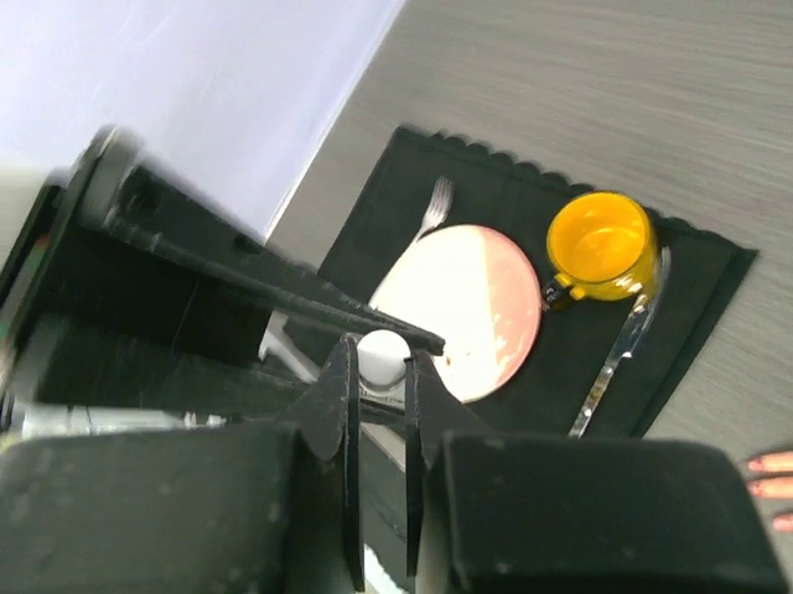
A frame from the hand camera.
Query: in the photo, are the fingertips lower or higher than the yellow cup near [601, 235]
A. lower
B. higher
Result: A
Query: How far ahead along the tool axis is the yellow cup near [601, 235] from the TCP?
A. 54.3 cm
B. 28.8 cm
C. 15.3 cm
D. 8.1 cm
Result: B
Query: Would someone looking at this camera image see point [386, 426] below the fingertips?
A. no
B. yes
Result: B
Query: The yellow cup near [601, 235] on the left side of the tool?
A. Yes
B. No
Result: B
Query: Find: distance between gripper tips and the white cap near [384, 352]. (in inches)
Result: 0.4 in
